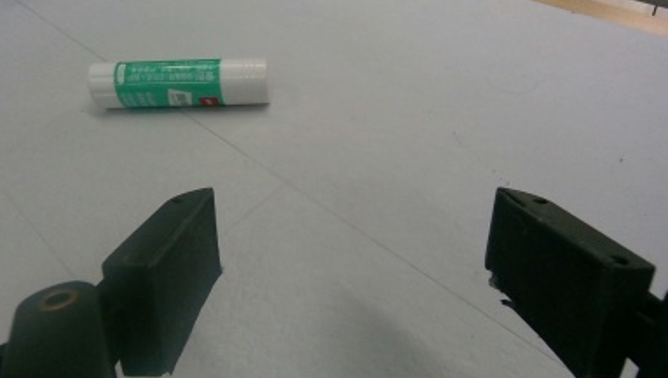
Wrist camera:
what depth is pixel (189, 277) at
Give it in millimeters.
78
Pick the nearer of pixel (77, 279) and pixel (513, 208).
pixel (513, 208)
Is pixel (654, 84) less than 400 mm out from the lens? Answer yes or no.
Yes
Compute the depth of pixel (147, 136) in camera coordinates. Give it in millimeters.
200
